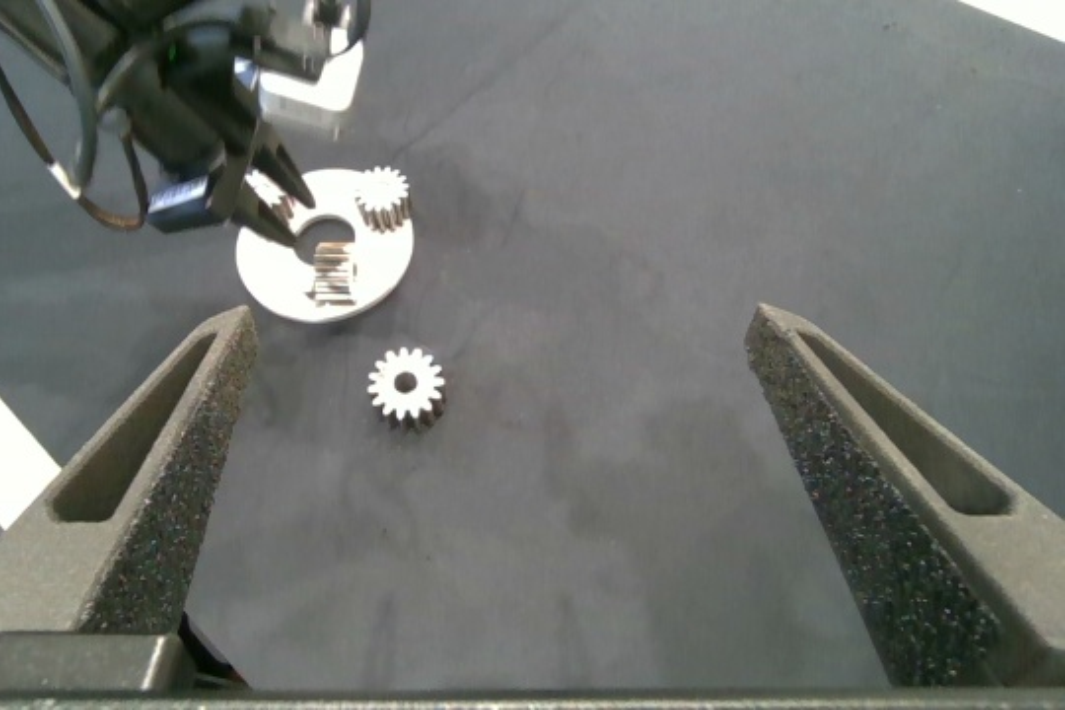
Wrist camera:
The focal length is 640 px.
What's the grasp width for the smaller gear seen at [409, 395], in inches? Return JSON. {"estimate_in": 2.0}
